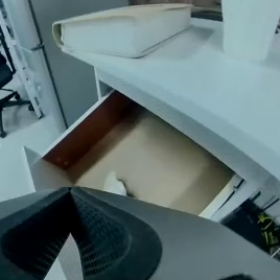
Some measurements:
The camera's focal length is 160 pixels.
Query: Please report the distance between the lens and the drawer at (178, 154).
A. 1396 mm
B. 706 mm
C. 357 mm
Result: C.
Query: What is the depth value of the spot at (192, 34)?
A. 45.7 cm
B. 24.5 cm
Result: B.
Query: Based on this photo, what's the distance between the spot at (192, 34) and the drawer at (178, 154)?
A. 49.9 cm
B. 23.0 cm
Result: B.
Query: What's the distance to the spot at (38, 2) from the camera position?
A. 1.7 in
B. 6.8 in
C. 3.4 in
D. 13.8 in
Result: D.
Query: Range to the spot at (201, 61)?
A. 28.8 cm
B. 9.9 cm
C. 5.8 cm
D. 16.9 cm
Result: D.
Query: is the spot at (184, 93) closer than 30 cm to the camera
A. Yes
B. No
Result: A.
